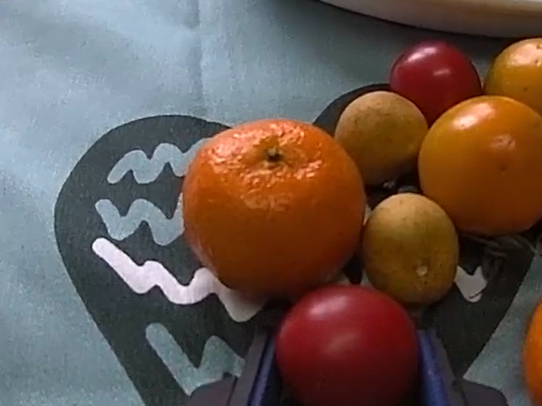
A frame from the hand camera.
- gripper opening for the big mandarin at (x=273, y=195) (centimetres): 4.3
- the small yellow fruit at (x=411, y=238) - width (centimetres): 2.4
